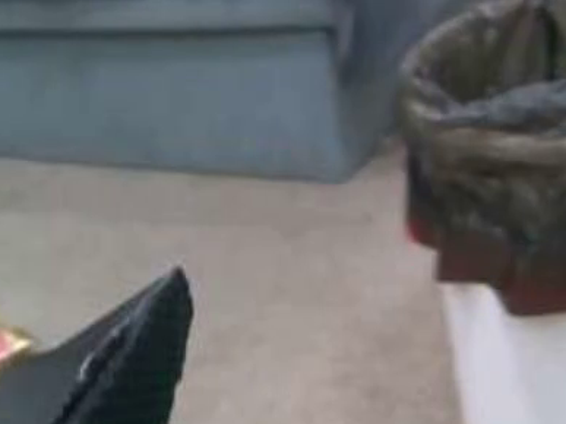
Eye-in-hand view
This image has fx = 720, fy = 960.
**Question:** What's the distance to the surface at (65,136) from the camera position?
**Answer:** 126.6 cm

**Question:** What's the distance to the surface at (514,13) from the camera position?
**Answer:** 52.9 cm

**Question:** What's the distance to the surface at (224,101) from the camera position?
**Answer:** 106.2 cm

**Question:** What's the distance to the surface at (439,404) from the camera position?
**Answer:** 62.4 cm

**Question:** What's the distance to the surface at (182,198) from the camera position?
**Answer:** 108.3 cm

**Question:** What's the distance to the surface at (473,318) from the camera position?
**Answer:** 43.5 cm

